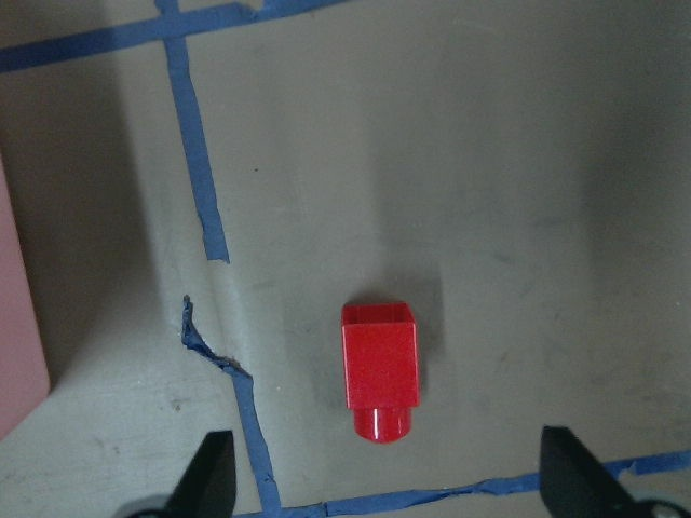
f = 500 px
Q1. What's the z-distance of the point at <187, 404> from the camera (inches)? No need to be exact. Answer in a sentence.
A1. I'd say 10 inches.

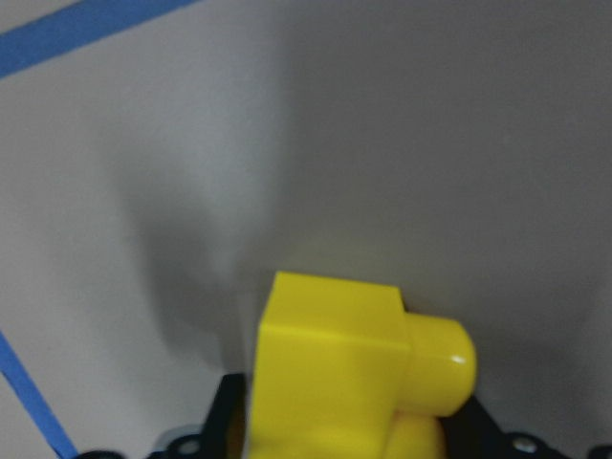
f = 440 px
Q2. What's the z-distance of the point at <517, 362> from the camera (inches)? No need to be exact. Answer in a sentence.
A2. I'd say 6 inches.

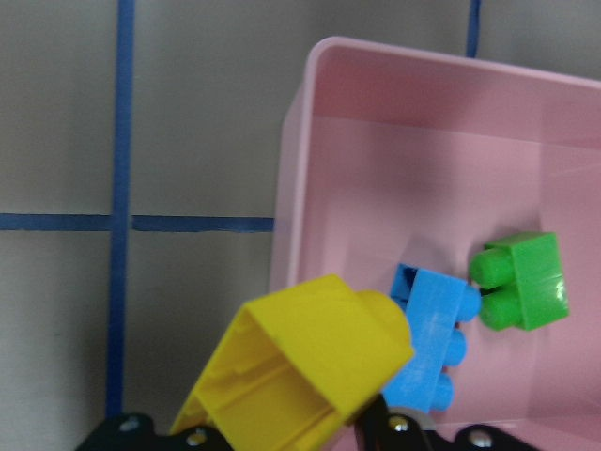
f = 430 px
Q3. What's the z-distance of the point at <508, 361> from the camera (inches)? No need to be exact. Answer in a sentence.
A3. I'd say 13 inches.

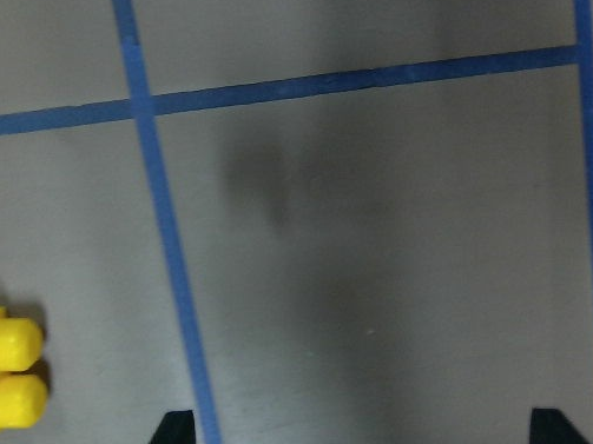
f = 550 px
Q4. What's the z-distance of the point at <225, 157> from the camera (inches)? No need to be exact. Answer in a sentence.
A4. I'd say 11 inches.

